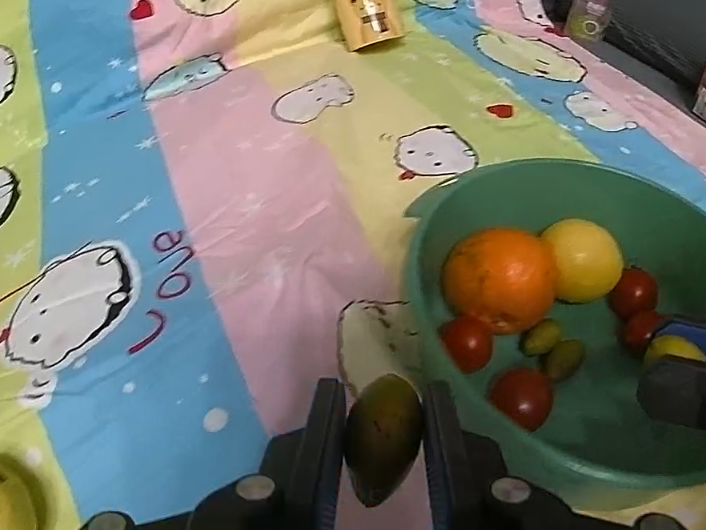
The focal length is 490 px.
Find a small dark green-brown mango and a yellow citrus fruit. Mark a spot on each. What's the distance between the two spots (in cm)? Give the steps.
Small dark green-brown mango: at (384, 438), depth ≈ 10.4 cm
Yellow citrus fruit: at (584, 259), depth ≈ 27.5 cm
Offset in the image plane ≈ 12.4 cm
Depth offset = 27.5 − 10.4 = 17.1 cm
Straight-line distance = √(offset in the image plane² + depth offset²) = √(12.4² + 17.1²) = 21.1 cm
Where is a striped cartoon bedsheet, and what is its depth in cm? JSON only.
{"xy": [196, 134], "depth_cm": 39.4}
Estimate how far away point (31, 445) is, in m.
0.20
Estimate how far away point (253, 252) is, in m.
0.29
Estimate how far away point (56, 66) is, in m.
0.41
